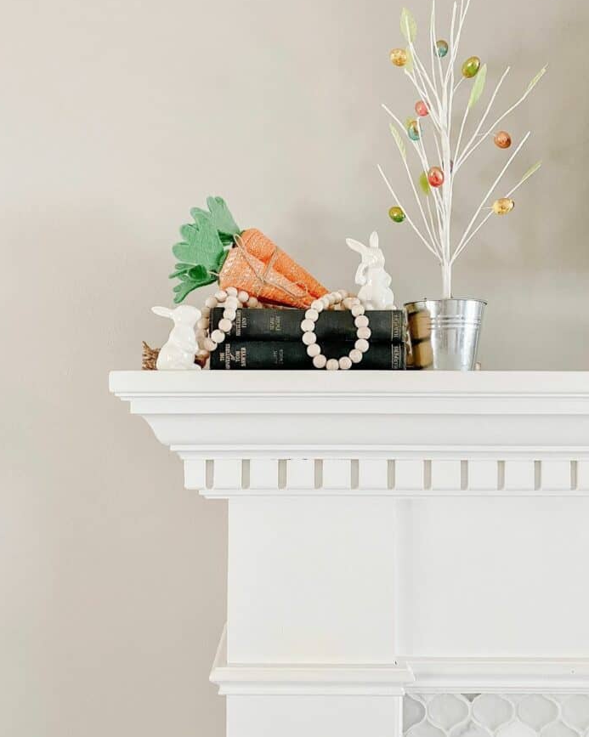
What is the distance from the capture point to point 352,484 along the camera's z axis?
0.74m

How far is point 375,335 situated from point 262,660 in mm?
347

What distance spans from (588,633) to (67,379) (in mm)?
786

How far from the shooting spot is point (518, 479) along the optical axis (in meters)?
0.74

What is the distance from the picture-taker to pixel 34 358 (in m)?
1.11

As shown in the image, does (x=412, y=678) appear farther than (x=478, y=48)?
No

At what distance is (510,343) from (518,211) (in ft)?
0.66

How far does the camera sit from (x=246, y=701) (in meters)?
0.72

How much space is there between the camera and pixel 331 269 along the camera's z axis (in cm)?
109

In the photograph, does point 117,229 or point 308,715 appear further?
point 117,229

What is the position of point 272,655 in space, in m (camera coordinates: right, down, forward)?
(-0.02, 0.29, 0.73)

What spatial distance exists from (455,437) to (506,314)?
1.40 feet

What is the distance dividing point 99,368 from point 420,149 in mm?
569

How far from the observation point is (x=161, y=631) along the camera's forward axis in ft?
3.57

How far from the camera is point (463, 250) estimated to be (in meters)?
1.08

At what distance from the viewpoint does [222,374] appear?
675mm

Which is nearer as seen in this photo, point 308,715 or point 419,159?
point 308,715

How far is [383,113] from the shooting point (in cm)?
110

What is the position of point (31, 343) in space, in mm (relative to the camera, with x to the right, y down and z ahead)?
(-403, -38, 1108)

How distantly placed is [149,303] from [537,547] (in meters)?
0.65

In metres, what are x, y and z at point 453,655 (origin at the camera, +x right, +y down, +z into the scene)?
(0.17, 0.30, 0.76)
